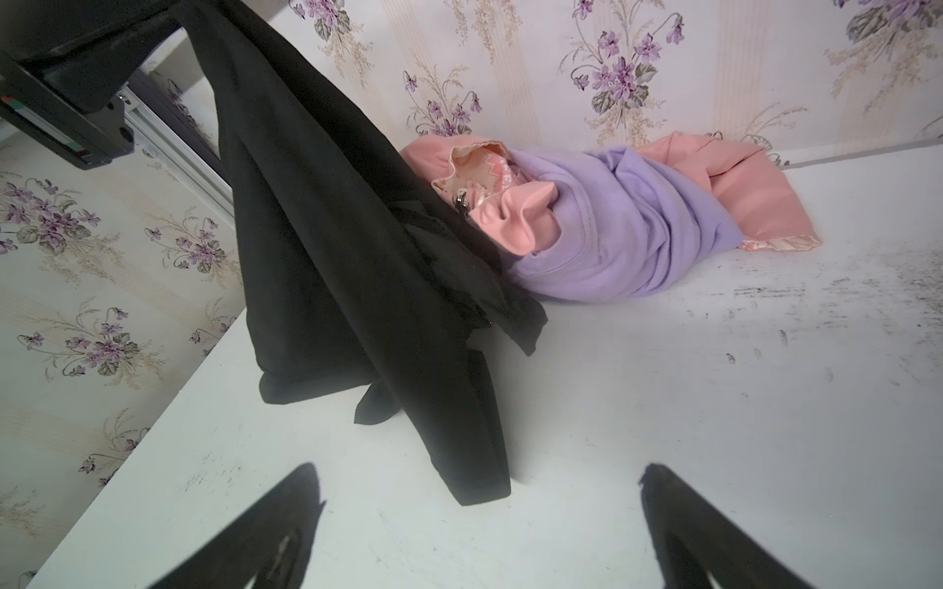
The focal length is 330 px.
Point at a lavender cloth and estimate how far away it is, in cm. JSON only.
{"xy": [643, 224], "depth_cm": 27.3}
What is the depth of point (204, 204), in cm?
69.2
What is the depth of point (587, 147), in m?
0.438
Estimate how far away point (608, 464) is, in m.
0.250
